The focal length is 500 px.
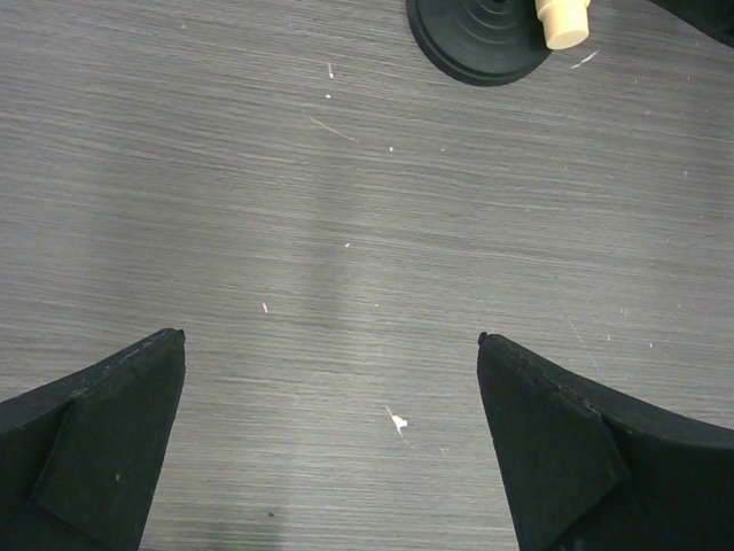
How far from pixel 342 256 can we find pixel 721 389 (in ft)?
1.002

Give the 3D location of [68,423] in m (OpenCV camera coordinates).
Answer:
(-0.052, 0.025, 0.082)

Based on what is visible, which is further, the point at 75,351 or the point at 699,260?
the point at 699,260

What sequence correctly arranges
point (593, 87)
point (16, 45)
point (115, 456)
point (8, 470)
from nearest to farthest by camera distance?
1. point (8, 470)
2. point (115, 456)
3. point (16, 45)
4. point (593, 87)

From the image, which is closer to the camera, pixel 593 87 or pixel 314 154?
pixel 314 154

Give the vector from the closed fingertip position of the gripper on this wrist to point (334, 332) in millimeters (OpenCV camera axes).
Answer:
(-11, 20, 188)

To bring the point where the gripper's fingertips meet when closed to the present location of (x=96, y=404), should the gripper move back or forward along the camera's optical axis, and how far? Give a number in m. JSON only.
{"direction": "back", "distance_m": 0.057}

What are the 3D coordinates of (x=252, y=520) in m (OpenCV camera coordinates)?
(-0.077, 0.165, 0.328)

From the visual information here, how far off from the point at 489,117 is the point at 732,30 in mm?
151

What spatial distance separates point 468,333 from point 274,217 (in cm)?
15.6

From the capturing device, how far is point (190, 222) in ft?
1.051

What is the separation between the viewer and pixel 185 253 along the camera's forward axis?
12.58 inches

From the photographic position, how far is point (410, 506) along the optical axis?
1.134ft

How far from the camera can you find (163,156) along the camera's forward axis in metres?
0.317

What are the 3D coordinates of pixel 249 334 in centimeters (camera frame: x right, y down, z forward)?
(-7.9, 3.9, 32.7)

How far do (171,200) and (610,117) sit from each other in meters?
0.317

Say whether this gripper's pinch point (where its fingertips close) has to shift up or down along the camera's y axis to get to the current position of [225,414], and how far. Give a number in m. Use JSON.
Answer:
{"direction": "down", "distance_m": 0.074}

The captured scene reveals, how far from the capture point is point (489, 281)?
35.5 cm

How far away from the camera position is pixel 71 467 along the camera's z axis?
0.271 feet

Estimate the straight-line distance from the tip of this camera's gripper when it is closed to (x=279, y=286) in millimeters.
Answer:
188

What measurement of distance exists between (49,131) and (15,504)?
308 mm

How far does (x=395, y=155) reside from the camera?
1.125 ft

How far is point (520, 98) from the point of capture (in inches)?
14.10

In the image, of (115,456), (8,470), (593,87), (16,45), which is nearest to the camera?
(8,470)

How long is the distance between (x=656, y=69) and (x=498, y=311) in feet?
0.707

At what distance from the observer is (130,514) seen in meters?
0.107

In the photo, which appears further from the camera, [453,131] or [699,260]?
[699,260]
